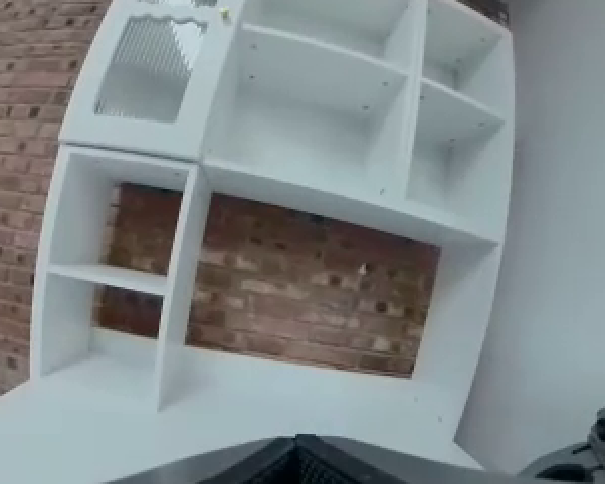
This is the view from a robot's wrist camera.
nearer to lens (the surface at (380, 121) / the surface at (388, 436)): The surface at (388, 436).
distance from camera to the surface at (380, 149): 72.5 centimeters.
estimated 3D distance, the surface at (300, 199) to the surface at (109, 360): 62.5 centimeters.
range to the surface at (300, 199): 69.8 centimeters.
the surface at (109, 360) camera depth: 64.9 centimeters.
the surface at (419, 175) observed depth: 88.2 centimeters.
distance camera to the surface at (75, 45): 78.1 centimeters.
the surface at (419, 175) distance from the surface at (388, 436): 71.4 centimeters.
